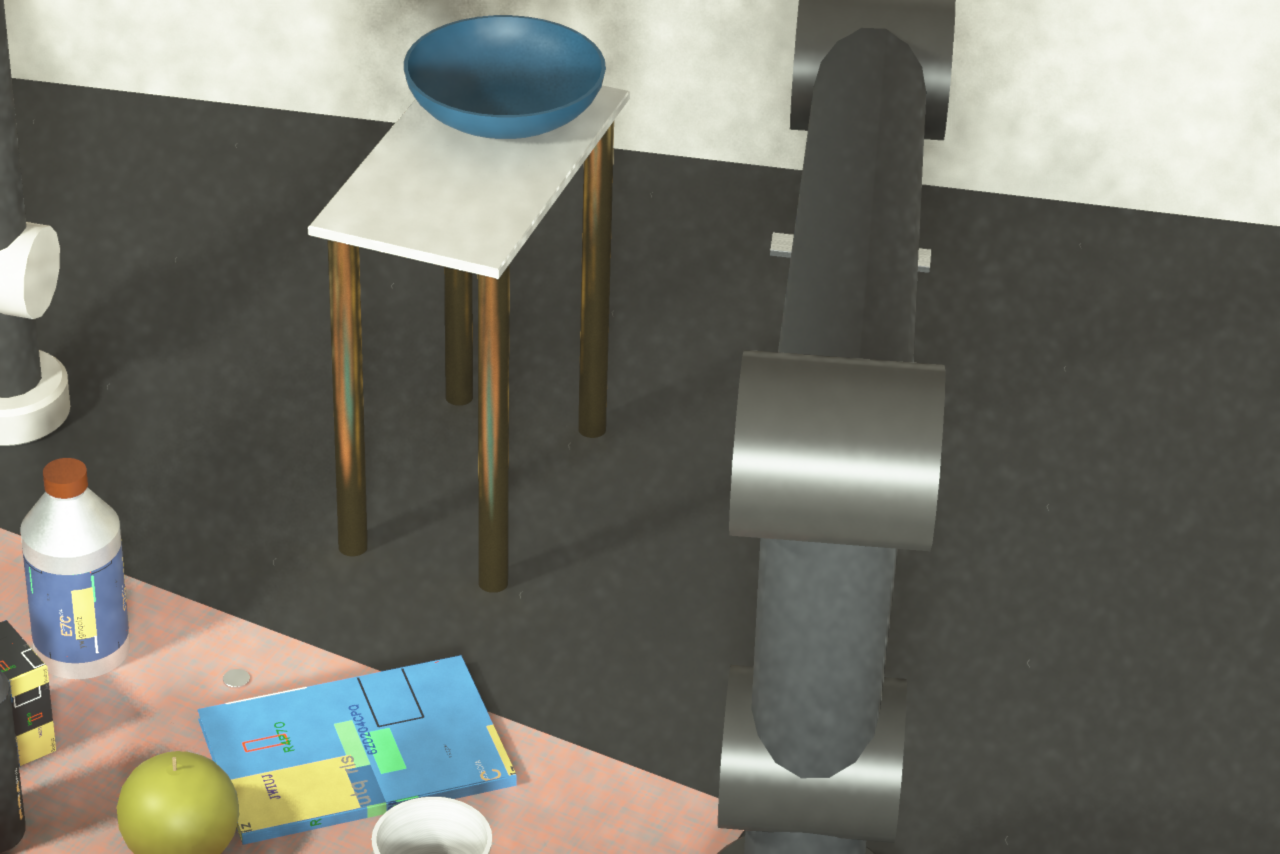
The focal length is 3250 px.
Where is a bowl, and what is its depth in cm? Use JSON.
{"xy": [504, 75], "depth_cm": 242.7}
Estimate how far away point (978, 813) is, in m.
2.244
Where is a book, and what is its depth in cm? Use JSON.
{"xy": [355, 748], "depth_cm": 226.3}
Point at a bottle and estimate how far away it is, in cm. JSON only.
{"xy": [75, 576], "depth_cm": 227.3}
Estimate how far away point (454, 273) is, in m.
2.534
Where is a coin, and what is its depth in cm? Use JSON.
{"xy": [236, 678], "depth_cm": 233.1}
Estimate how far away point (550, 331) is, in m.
2.697
